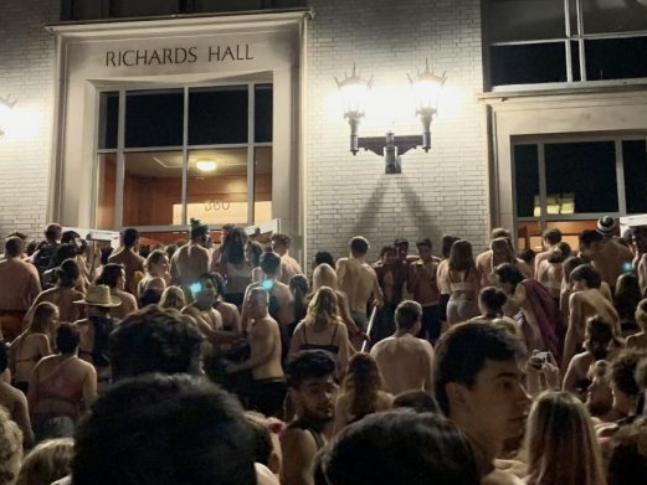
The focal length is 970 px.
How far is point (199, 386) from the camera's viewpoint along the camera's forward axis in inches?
65.7

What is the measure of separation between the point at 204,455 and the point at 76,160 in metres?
14.7

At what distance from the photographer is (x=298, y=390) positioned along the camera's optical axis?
4.77 metres

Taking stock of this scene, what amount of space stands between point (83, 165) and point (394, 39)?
5.42 m

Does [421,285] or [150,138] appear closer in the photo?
[421,285]

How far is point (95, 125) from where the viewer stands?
1601 centimetres

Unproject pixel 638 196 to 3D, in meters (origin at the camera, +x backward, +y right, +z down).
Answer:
(-14.73, 4.77, -0.70)

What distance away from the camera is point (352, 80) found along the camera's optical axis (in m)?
14.5

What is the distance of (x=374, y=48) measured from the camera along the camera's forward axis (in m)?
15.1

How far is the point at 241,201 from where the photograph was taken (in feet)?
51.9

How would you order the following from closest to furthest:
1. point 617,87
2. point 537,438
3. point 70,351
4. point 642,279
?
1. point 537,438
2. point 70,351
3. point 642,279
4. point 617,87

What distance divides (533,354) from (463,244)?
2.17 m

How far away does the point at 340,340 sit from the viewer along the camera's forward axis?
8553 millimetres

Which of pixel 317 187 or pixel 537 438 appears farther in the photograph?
pixel 317 187

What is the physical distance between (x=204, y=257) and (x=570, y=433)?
7.27 metres

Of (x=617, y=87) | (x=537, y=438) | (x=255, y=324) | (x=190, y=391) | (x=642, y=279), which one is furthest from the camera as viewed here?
(x=617, y=87)

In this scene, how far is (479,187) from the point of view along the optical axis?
14.5 metres

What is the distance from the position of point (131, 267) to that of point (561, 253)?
485 cm

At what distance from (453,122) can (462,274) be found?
528cm

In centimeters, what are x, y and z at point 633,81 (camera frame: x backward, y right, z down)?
(-1460, 470, -244)

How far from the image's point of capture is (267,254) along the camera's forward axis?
10.8 metres

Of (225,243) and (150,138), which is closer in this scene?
(225,243)

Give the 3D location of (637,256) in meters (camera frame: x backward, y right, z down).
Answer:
(-11.24, 3.61, 0.15)
